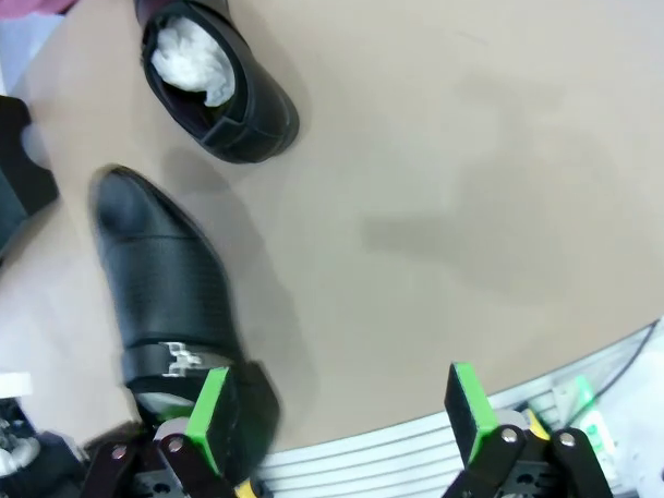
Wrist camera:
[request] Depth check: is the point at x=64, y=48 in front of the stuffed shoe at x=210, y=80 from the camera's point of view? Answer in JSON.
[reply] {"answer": false}
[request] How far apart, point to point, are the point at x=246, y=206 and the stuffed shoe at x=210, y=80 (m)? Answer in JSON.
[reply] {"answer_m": 0.118}
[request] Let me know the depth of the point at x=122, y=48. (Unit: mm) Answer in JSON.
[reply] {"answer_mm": 342}
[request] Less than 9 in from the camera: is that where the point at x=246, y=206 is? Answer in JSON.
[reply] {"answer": false}
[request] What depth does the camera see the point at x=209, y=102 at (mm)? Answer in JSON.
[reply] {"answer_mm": 291}
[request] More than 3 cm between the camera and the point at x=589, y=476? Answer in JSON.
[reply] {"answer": true}
